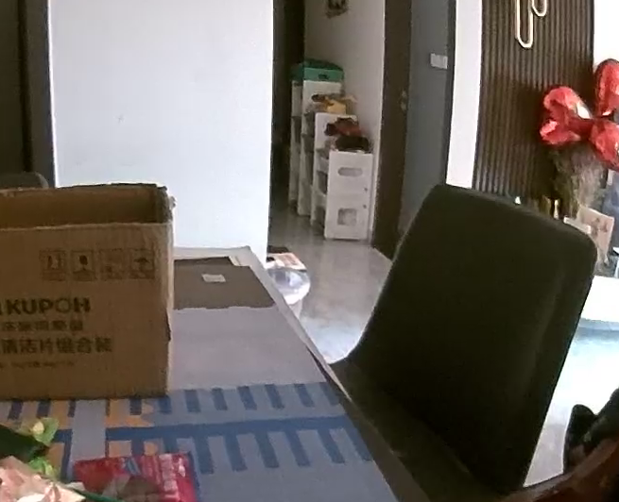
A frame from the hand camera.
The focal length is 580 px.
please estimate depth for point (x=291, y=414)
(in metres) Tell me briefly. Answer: Somewhere near 0.45 m.
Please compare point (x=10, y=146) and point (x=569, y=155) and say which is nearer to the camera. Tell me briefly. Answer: Looks like point (x=10, y=146).
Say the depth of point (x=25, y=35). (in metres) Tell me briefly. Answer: 1.40 m from the camera.
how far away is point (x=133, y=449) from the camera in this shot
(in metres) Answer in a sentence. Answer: That's 0.39 m.
